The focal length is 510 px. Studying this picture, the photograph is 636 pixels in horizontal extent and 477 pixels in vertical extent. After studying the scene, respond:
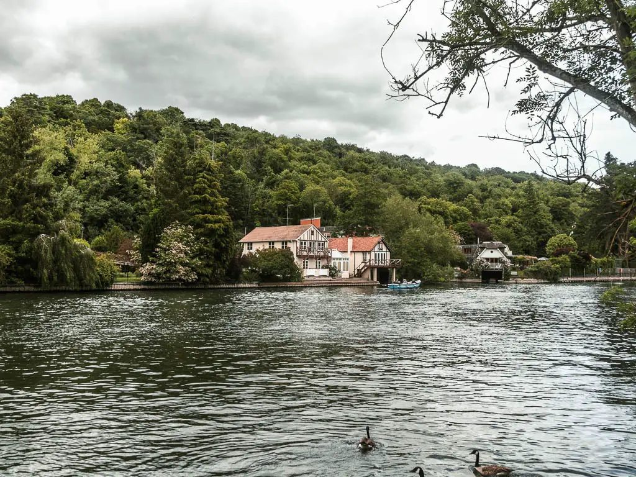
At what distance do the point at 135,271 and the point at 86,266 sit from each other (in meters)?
18.7

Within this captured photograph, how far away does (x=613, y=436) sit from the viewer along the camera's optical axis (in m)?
11.2

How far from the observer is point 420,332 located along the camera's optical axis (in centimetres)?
2755

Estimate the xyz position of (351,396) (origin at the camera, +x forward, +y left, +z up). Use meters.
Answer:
(14.14, -0.94, -4.41)

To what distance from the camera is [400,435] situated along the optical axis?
11078 millimetres

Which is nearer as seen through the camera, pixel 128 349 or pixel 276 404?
pixel 276 404

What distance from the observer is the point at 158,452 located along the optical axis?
1003 cm

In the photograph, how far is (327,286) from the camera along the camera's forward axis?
7200 cm

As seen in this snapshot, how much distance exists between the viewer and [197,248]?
60.6m

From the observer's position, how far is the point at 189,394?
46.8ft

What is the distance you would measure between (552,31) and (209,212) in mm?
60928

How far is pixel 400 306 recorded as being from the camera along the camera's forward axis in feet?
140

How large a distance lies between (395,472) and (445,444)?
1.91 m

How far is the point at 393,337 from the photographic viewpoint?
25.5 meters

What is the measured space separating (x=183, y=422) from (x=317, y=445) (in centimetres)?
345

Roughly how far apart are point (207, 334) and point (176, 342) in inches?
106

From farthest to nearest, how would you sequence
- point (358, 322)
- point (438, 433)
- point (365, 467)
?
1. point (358, 322)
2. point (438, 433)
3. point (365, 467)

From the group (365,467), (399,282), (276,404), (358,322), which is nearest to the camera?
(365,467)

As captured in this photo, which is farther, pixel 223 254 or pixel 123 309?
pixel 223 254

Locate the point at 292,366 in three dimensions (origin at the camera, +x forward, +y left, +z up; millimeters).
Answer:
(18125, 899, -4585)

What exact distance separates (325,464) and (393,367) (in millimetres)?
9164

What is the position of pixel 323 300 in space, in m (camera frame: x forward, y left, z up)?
(47.34, -0.49, -5.77)
